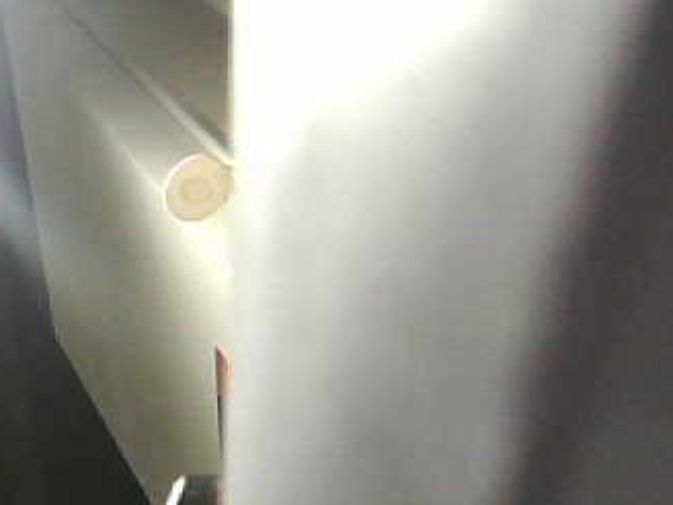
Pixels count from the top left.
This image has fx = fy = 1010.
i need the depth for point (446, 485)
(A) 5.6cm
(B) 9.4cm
A
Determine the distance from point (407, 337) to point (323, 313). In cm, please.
0.9cm
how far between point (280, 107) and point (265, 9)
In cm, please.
0.7cm
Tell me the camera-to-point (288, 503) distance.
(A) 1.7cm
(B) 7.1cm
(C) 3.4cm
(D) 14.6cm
B
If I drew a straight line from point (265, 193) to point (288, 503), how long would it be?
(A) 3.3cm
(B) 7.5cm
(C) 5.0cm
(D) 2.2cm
D
